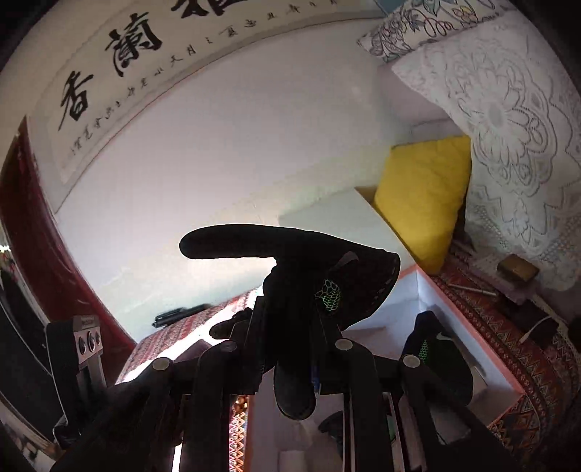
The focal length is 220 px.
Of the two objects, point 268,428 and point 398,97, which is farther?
point 398,97

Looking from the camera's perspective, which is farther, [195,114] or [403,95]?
[195,114]

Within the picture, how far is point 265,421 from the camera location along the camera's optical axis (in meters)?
0.26

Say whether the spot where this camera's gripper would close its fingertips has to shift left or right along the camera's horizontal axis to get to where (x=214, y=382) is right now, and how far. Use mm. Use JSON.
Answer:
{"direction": "left", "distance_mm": 23}

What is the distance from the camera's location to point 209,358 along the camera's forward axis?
70mm

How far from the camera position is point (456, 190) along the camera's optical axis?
42.9 cm

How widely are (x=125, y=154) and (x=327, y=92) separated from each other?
2.702ft

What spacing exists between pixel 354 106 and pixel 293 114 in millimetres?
237

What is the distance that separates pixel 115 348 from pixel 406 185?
1905 mm

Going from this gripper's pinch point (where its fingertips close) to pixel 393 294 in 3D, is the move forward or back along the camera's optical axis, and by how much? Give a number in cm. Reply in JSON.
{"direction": "forward", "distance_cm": 25.8}

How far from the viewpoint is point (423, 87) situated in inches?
15.22

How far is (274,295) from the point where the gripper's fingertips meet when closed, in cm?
2.2

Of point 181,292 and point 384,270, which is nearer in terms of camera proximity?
point 384,270

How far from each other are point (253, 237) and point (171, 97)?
869 millimetres

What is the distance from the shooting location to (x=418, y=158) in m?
0.53

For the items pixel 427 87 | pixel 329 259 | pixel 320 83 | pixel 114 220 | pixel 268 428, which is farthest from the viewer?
pixel 114 220

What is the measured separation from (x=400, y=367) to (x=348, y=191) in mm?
800

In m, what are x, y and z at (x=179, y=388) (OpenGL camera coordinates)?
(-0.038, -0.051, -0.062)

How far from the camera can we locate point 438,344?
249 millimetres

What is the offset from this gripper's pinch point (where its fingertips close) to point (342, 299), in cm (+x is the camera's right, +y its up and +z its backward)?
(3.5, 0.4, -0.2)

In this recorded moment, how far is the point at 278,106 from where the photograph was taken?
676 millimetres

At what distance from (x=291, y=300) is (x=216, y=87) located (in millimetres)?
835

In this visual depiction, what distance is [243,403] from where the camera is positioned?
0.39 meters

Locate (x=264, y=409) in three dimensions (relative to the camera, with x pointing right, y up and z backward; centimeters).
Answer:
(-3.0, -25.7, -28.3)

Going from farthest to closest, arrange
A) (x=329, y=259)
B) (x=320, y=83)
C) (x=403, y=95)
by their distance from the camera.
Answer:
(x=320, y=83)
(x=403, y=95)
(x=329, y=259)

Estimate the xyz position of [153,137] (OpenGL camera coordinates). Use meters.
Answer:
(-0.500, 0.418, -0.674)

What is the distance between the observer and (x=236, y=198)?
31.25 inches
